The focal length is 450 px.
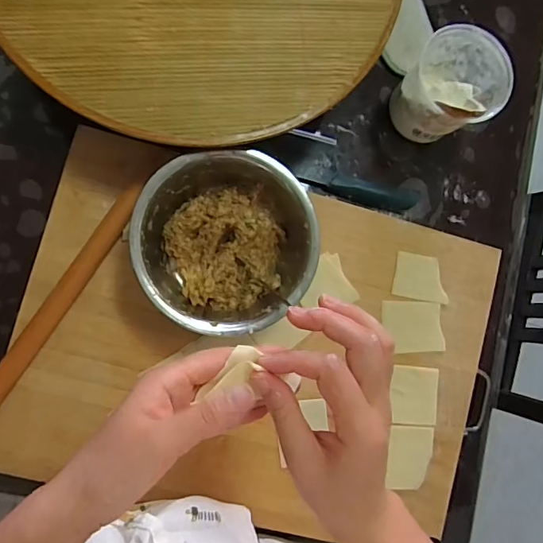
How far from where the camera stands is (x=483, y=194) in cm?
66.3

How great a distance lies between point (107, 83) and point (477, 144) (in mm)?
509

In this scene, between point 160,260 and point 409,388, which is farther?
point 409,388

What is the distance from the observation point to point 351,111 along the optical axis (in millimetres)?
625

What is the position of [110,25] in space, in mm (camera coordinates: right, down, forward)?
(-160, -244, 441)

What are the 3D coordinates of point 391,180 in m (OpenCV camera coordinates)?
(0.163, -0.124, 0.634)

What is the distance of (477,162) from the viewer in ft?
2.167

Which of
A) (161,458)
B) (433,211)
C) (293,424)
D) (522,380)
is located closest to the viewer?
(161,458)

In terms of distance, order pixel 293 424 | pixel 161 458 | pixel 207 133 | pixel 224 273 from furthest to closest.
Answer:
pixel 224 273 > pixel 207 133 > pixel 293 424 > pixel 161 458

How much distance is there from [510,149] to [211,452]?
1.925ft

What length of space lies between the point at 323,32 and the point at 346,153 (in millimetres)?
168

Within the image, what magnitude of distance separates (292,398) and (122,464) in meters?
0.102

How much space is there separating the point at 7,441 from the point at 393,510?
0.420 metres

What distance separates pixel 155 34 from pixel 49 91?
0.118 meters

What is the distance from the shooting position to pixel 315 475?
0.873ft

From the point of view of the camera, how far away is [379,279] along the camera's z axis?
599 millimetres

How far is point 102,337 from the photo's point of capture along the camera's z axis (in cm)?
50.2

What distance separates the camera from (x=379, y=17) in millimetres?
503

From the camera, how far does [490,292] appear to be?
2.062ft

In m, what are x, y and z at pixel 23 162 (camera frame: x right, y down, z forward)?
(-0.304, -0.133, 0.535)

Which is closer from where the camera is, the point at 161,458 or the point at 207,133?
the point at 161,458

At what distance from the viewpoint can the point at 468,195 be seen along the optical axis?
26.06 inches
